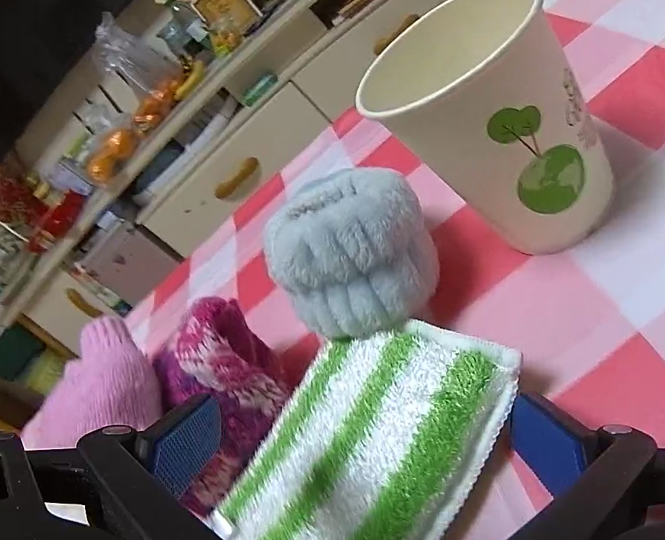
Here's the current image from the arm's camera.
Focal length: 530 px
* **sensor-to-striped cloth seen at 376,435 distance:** 6.2 inches
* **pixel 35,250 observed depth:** 56.3 inches
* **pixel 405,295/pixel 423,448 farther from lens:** pixel 405,295
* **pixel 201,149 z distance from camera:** 51.3 inches
